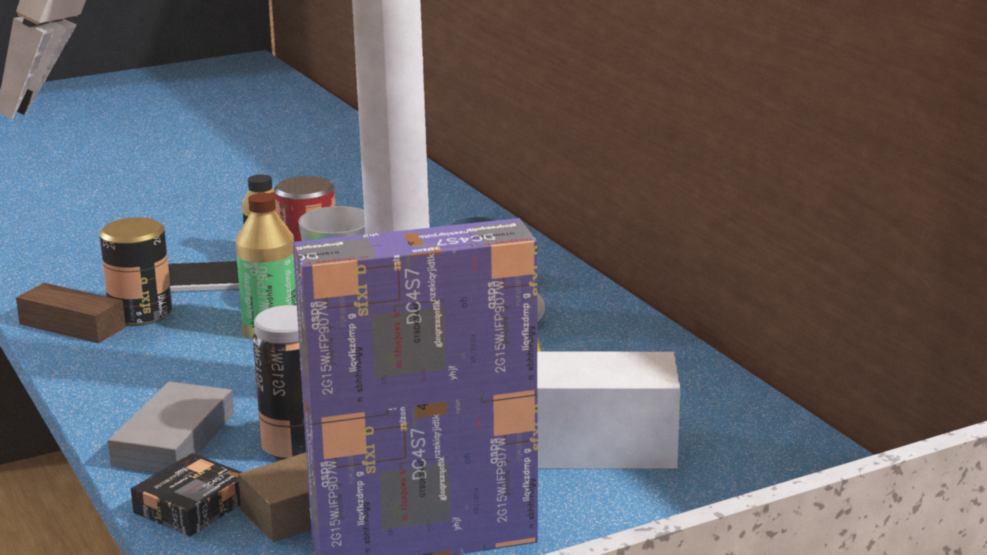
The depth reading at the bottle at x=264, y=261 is 1.86 m.
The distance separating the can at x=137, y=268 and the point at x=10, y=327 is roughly 0.17 m.
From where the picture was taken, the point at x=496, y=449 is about 1.46 m away.
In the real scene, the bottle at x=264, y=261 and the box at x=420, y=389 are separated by 0.50 m, point to point.
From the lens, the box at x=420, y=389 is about 1.42 m away.
